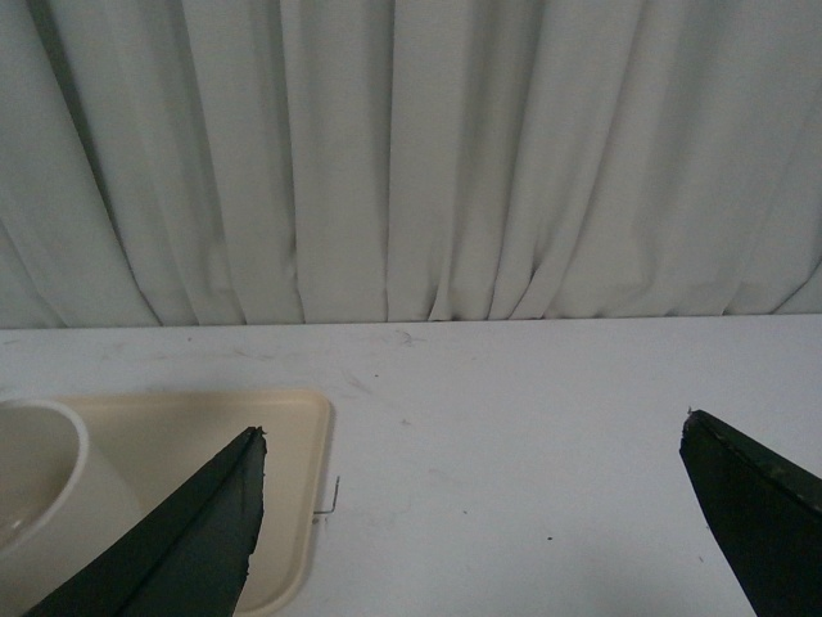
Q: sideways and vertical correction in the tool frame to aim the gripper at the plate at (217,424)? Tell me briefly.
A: Move 191 millimetres to the left and 259 millimetres down.
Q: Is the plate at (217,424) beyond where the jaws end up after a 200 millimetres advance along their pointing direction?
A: Yep
